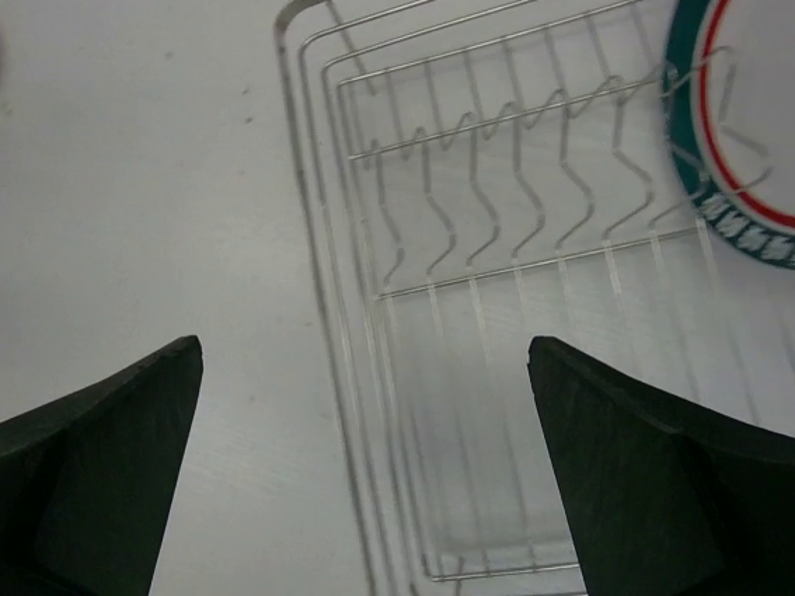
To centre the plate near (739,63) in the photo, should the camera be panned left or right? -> right
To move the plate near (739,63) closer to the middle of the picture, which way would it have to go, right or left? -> left
